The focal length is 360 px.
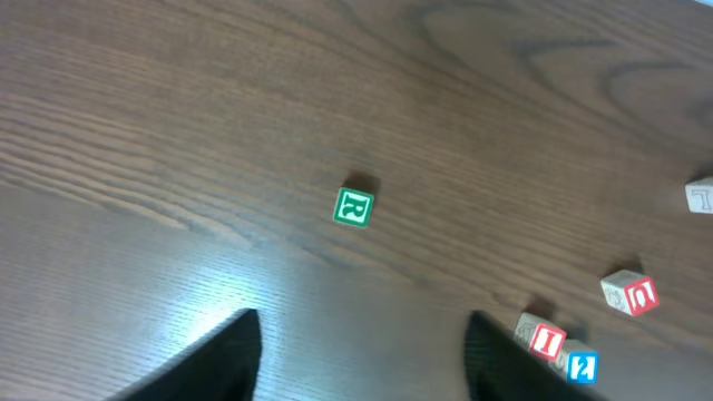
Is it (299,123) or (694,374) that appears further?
(694,374)

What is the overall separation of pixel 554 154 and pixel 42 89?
0.480 meters

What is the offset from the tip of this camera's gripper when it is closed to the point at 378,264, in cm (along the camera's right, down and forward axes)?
(1.9, 2.8, 25.4)

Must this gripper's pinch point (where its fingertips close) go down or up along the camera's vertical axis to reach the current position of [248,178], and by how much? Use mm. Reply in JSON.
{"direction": "up", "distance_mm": 54}

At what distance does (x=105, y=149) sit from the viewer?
1.064 feet

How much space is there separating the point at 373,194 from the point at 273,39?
6.73 inches

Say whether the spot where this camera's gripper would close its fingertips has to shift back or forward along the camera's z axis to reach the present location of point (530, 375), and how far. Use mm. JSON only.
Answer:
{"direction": "back", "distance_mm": 34}

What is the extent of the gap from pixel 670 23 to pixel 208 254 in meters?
0.511

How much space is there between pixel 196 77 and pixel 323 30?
0.124m

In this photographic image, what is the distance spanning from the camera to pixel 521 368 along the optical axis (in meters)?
0.064

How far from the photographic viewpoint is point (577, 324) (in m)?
0.370

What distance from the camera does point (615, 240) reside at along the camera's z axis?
1.210 feet

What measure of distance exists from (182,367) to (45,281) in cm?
36.8

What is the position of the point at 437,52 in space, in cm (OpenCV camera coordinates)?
(7.5, -14.2, 34.6)

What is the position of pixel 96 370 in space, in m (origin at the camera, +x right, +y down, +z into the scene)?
(-0.244, 0.157, 0.332)

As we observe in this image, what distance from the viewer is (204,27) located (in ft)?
1.073

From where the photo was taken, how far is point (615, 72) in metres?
0.361

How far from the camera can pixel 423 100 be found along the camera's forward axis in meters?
0.347

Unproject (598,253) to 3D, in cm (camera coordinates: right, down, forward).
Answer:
(24.6, 5.4, 36.8)

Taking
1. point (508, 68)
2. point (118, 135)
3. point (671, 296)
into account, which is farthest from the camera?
point (671, 296)

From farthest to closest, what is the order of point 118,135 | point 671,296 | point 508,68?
point 671,296, point 508,68, point 118,135

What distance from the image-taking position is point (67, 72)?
319 millimetres

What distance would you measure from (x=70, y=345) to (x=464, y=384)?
37.6 cm

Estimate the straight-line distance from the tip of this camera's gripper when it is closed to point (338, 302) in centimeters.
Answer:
26.1

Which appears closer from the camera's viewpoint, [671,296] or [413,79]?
[413,79]

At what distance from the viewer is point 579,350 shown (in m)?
0.344

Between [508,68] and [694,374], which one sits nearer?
[508,68]
